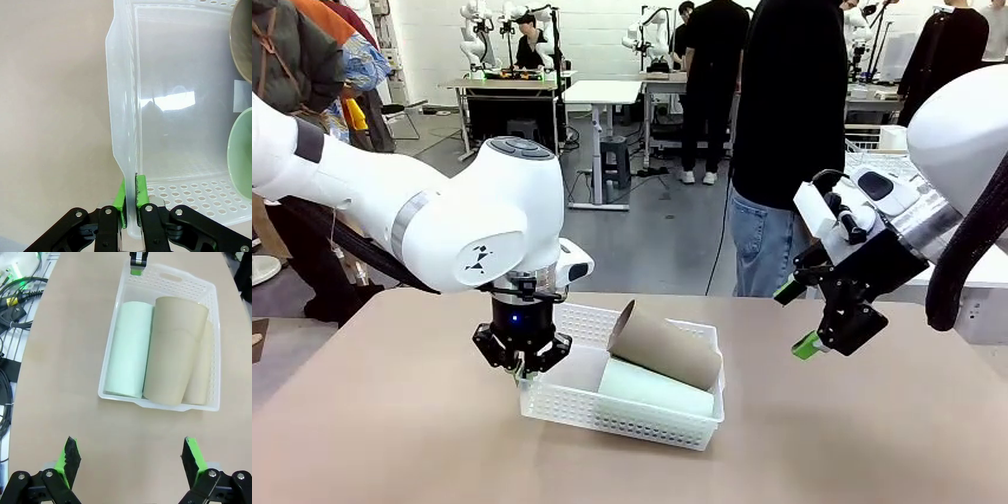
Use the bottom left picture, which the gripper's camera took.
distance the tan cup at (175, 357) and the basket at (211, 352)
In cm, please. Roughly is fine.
12
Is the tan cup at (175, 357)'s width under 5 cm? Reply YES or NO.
NO
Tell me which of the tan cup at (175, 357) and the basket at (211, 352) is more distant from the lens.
basket
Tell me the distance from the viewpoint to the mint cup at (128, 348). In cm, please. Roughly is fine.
30
